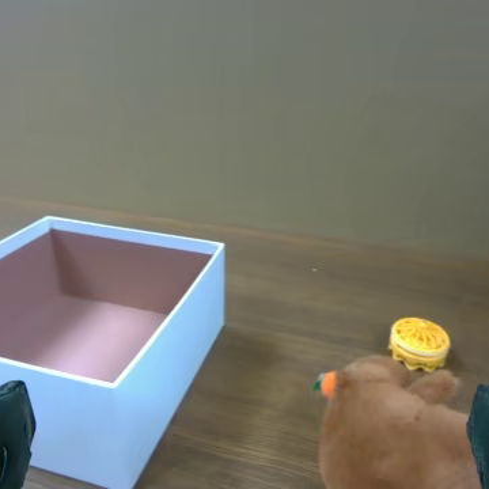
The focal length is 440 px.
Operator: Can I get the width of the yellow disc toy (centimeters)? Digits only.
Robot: 4.8
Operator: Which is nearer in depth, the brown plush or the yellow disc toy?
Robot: brown plush
